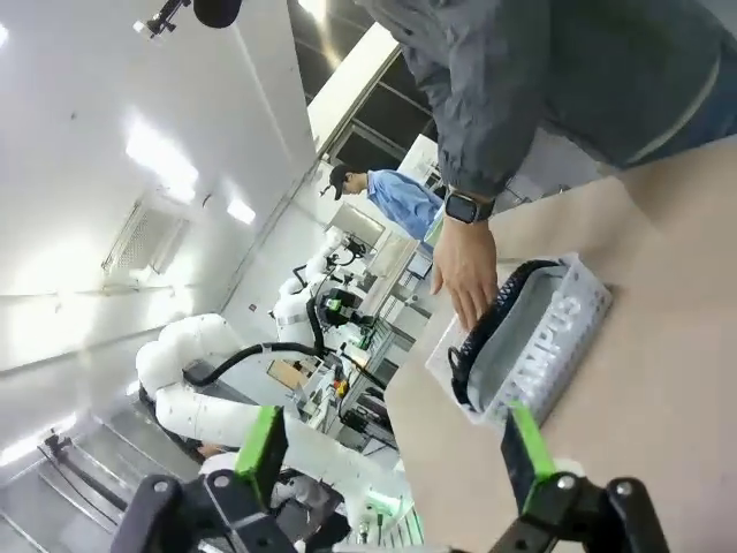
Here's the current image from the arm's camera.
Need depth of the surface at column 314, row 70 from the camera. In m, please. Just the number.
5.2
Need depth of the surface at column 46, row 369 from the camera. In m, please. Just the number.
2.3
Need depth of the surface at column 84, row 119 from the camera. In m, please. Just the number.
1.6
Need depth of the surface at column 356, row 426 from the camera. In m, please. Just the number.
2.4
